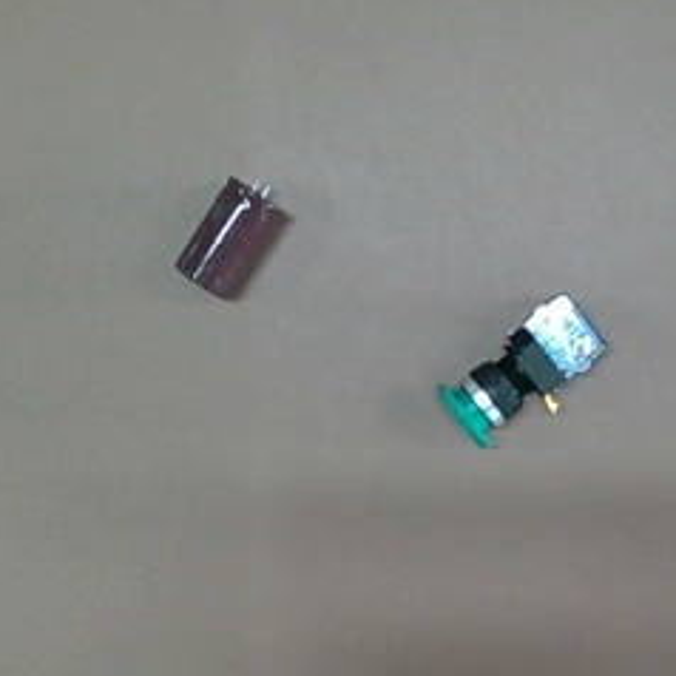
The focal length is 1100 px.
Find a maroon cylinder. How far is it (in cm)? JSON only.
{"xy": [245, 222], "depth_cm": 51.2}
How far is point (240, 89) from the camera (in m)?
0.52
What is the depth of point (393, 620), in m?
0.56
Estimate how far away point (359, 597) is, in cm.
55.8
